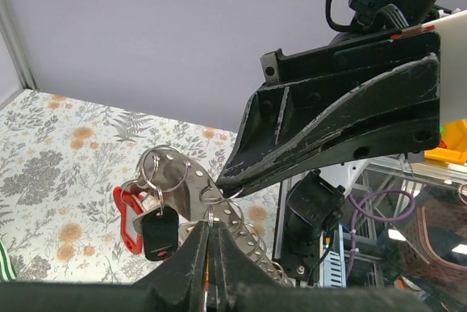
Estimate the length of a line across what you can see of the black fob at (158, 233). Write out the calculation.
True size ≈ 2.0 cm
Endpoints: (142, 236), (178, 230)
Size in the image = sqrt((178 - 142)^2 + (236 - 230)^2) = 36 px
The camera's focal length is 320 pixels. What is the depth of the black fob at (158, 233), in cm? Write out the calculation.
Depth = focal length * true size / size in the image = 320 * 2.0 / 36 = 17.8 cm
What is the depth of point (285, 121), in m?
0.183
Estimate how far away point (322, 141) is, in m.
0.165
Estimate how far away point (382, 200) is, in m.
0.696
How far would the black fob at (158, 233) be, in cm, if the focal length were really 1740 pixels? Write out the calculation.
Depth = focal length * true size / size in the image = 1740 * 2.0 / 36 = 96.7 cm
